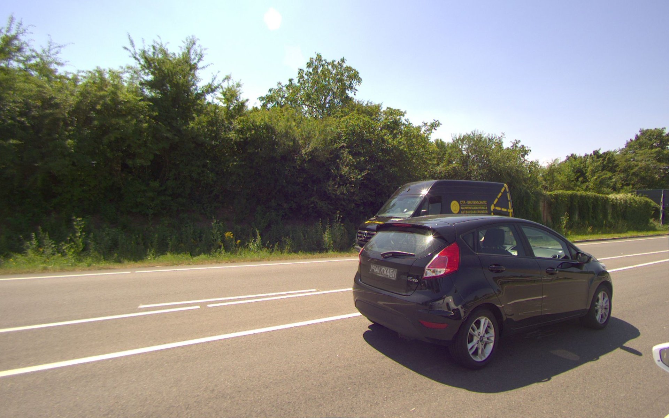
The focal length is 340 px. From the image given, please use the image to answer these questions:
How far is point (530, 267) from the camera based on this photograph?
3.77 m

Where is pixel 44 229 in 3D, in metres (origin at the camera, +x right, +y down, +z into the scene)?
(-10.24, 0.61, 12.01)

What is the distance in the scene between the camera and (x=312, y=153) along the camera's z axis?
52.7ft

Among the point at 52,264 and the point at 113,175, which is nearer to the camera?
the point at 52,264

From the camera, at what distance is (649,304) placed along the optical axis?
5670 mm

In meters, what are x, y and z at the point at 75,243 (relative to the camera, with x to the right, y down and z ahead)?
(-8.54, 1.02, 11.22)

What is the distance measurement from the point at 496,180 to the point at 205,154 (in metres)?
17.5

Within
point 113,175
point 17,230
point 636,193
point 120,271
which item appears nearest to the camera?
point 120,271

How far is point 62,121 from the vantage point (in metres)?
12.8

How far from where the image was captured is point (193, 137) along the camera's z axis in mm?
14871

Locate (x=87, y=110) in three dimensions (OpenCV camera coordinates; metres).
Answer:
(-8.82, -3.41, 12.12)

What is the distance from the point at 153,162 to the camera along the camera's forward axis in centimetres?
1563

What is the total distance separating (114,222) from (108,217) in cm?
46

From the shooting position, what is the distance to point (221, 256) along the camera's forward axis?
1079 centimetres

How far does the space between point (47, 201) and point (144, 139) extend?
430cm

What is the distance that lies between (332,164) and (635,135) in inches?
1869

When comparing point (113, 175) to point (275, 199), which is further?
point (275, 199)

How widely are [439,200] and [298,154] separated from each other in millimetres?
7161

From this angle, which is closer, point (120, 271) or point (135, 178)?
point (120, 271)

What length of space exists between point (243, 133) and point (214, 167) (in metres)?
2.10

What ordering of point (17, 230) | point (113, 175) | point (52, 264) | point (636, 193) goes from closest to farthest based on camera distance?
1. point (52, 264)
2. point (17, 230)
3. point (113, 175)
4. point (636, 193)

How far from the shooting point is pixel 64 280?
706cm

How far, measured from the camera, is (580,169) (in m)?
39.9
